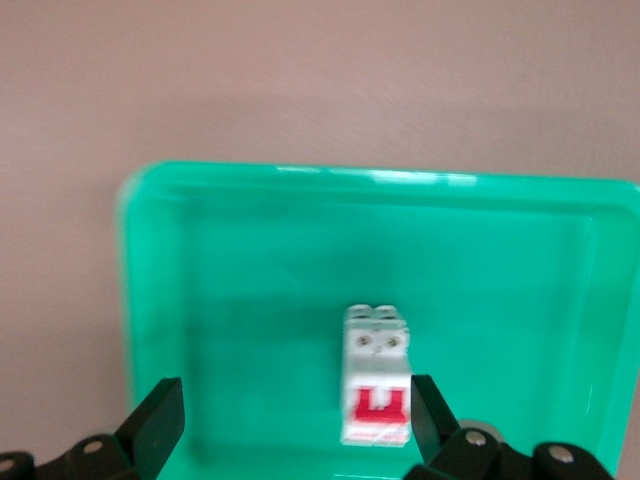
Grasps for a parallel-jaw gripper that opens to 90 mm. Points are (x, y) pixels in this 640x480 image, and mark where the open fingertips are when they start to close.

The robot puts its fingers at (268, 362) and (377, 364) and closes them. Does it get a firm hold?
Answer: No

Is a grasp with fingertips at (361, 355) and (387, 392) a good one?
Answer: No

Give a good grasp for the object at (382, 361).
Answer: [[326, 367], [418, 373]]

